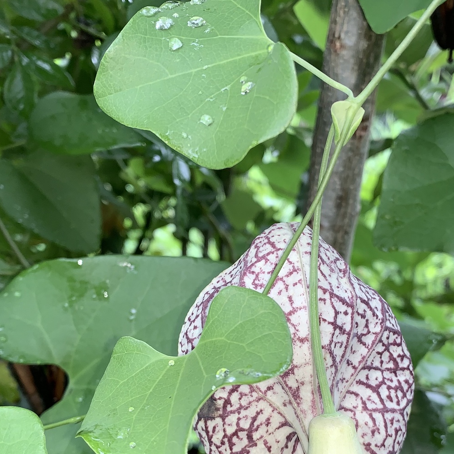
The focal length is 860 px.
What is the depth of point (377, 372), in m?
0.33
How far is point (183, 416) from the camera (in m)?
0.27
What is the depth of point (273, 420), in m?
0.32
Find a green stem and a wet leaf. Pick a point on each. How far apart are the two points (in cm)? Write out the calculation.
Green stem: at (314, 320), depth ≈ 29.4 cm
Wet leaf: at (190, 379), depth ≈ 27.6 cm
Difference in the image plane ≈ 4.5 cm
Depth difference = 29.4 - 27.6 = 1.8 cm
Straight-line distance = sqrt(difference in the image plane^2 + depth difference^2) = sqrt(4.5^2 + 1.8^2) = 4.8 cm
